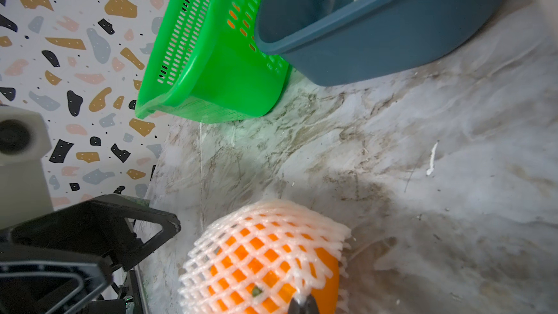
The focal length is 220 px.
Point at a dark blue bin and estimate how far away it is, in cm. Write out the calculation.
Pixel: (344, 40)
Edges: (255, 40), (465, 40)
Apparent size = 465 - 255 = 210 px
True size ≈ 13.4 cm
Depth = focal length × true size / apparent size = 220 × 13.4 / 210 = 14.0 cm
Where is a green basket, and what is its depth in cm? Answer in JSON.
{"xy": [210, 79], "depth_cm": 18.1}
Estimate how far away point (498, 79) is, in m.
0.111
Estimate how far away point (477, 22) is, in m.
0.113
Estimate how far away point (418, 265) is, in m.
0.115
